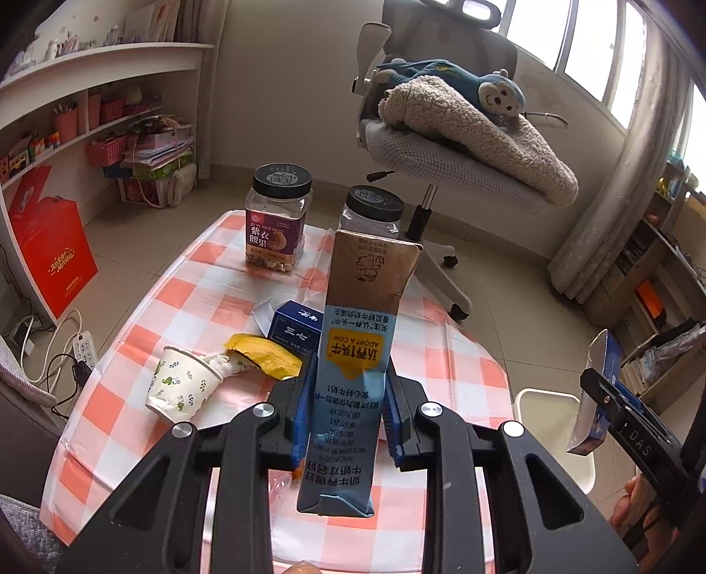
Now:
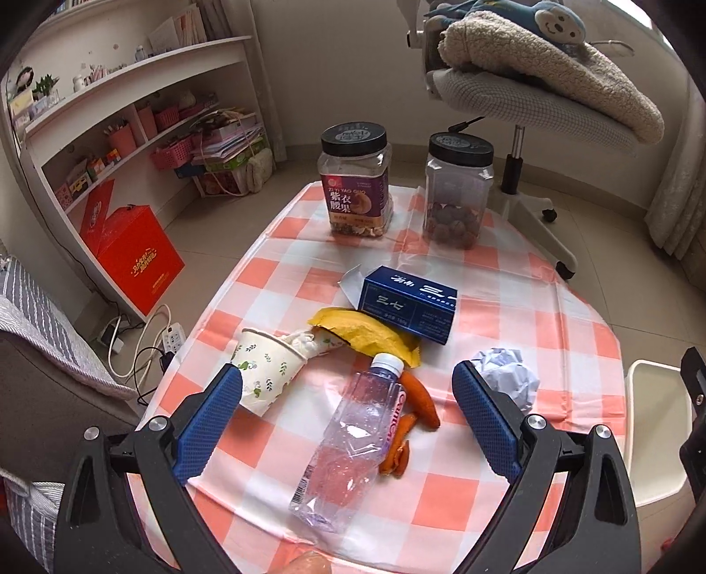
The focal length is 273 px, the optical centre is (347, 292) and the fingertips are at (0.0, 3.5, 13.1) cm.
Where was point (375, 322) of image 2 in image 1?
[282, 350]
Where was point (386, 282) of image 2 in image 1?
[294, 316]
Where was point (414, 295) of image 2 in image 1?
[318, 328]
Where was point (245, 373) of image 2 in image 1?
[169, 388]
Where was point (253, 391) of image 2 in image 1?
[177, 405]
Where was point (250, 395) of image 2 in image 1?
[174, 409]
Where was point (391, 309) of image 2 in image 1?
[296, 339]
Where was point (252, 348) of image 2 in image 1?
[175, 364]
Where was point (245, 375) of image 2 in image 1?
[169, 390]
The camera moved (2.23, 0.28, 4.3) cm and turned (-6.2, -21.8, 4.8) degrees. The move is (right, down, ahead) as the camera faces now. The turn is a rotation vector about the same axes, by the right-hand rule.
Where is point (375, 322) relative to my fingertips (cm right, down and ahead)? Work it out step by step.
In image 1: (282, 350)
Lens distortion: too large to triangulate
Depth by eye ≈ 30.4 cm
Right of the camera = (x - centre x) · depth / focal length = (375 - 347) · 30.4 / 273 = 3.1 cm
Down from the camera = (y - centre y) · depth / focal length = (322 - 292) · 30.4 / 273 = 3.3 cm
From the fingertips = (right, down, depth) - fingertips = (3.1, 3.3, 30.4) - (0.0, 3.5, 13.1) = (3.1, -0.2, 17.3) cm
Between the fingers? no
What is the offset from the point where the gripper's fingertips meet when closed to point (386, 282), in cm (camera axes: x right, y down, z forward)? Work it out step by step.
In image 1: (294, 316)
Lens distortion: too large to triangulate
Depth by eye ≈ 30.3 cm
Right of the camera = (x - centre x) · depth / focal length = (386 - 347) · 30.3 / 273 = 4.3 cm
Down from the camera = (y - centre y) · depth / focal length = (282 - 292) · 30.3 / 273 = -1.1 cm
From the fingertips = (right, down, depth) - fingertips = (4.3, -1.1, 30.3) - (0.0, 3.5, 13.1) = (4.3, -4.6, 17.2) cm
Between the fingers? no
